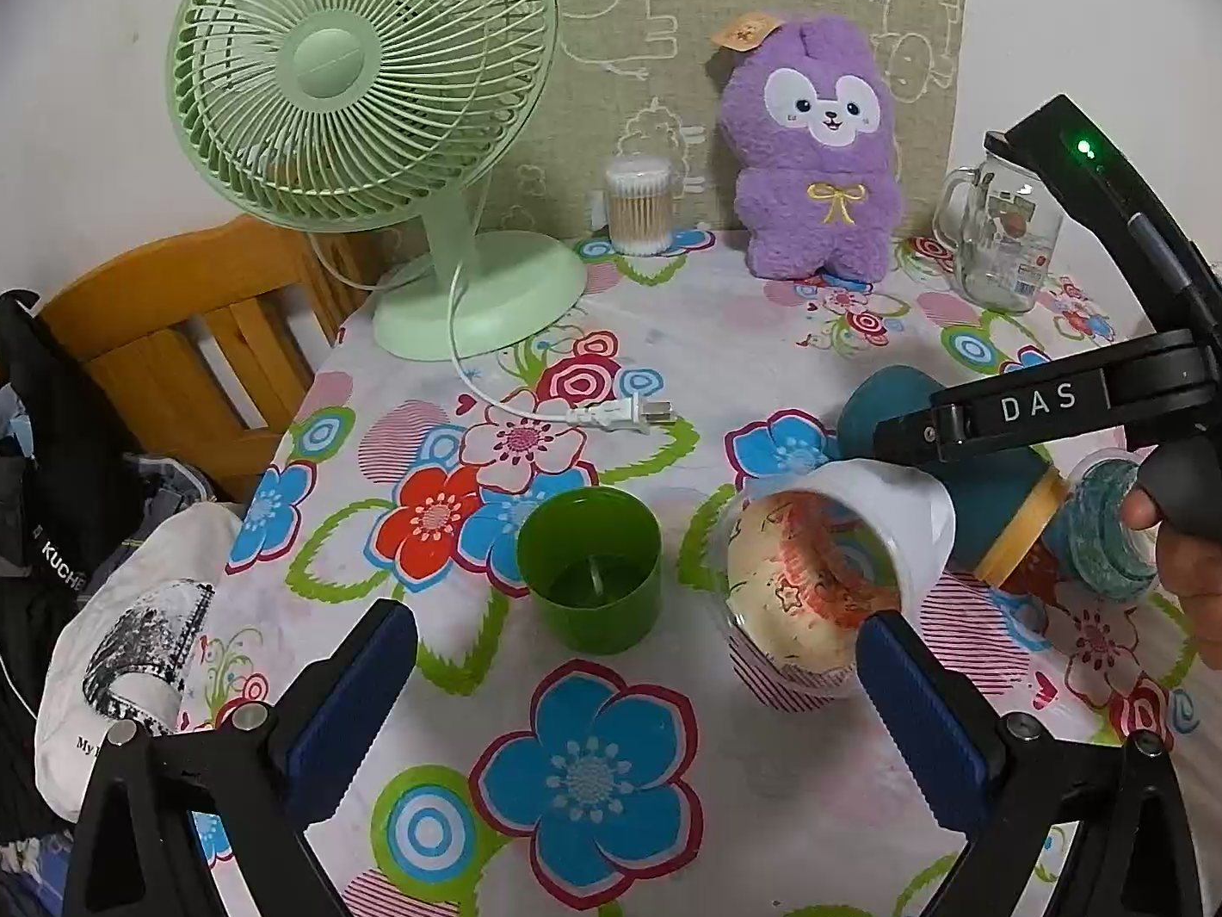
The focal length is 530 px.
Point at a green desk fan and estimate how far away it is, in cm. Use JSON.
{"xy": [362, 45], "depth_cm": 15.5}
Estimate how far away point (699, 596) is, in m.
0.213
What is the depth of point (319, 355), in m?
0.514
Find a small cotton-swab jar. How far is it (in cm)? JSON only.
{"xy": [635, 181], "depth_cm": 37.0}
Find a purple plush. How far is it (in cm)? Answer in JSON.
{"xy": [807, 111], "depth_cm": 30.0}
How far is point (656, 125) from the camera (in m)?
0.378
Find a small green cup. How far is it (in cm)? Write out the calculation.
Position in the image: (587, 546)
Edge pixels: (589, 487), (589, 652)
Size in the image = 652 - 487 = 165 px
Physical size ≈ 6.2 cm
Depth = focal length × physical size / size in the image = 530 × 6.2 / 165 = 19.9 cm
